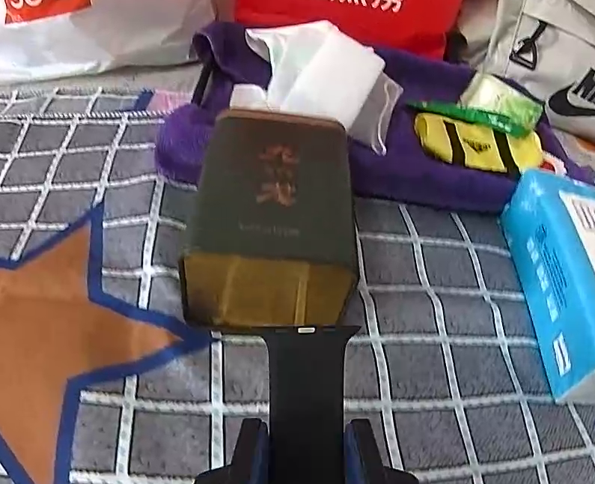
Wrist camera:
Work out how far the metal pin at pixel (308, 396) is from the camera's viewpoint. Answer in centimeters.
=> I'd estimate 11.6 cm.
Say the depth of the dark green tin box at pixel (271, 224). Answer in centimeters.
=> About 20.5 cm.
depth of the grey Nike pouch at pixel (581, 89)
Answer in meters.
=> 0.450 m, roughly.
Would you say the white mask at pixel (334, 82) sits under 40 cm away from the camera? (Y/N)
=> Y
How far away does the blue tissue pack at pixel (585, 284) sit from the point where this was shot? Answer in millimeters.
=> It's roughly 228 mm from the lens.
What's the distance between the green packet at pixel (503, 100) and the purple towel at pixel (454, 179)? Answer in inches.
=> Just about 6.6 in.
